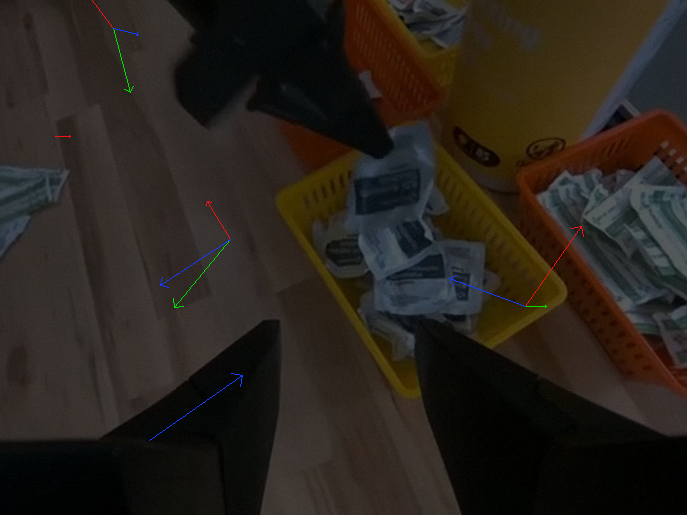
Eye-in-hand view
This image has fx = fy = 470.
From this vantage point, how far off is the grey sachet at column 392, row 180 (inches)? 9.7 in
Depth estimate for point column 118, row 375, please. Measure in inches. 12.5 in
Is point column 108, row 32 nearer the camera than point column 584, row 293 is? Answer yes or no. no
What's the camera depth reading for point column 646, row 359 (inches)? 10.2 in
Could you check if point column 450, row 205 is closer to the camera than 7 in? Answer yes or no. no
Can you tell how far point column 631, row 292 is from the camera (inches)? 10.8 in
